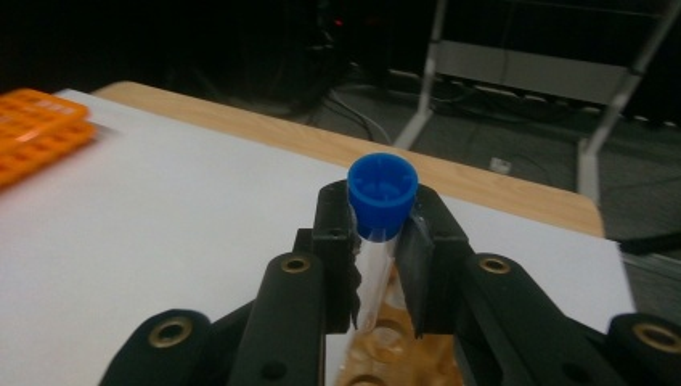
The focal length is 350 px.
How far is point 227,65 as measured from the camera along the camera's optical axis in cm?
159.8

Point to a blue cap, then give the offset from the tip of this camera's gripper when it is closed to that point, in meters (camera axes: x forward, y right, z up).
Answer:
(383,193), offset (-0.036, 0.001, 0.006)

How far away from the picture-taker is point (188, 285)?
0.974 feet

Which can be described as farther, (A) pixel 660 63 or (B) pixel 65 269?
(A) pixel 660 63

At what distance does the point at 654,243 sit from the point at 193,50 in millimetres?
1857

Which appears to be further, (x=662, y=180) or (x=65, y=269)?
(x=662, y=180)

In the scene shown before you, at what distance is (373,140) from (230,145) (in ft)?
4.06

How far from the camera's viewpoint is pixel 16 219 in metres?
0.35

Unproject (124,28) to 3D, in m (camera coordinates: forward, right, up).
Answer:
(1.281, -0.797, 0.608)

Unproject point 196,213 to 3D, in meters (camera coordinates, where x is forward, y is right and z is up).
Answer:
(0.364, -0.150, -0.021)

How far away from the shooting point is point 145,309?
27.9cm

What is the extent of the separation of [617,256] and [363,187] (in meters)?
0.36

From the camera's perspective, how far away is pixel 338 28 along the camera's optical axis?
76.72 inches

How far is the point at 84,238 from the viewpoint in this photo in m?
0.33

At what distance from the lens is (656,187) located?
1.41m

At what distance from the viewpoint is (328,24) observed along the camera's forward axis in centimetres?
189.0

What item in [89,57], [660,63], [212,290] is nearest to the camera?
[212,290]

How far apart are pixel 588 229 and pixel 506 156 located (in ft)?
4.18

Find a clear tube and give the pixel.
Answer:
(375, 272)
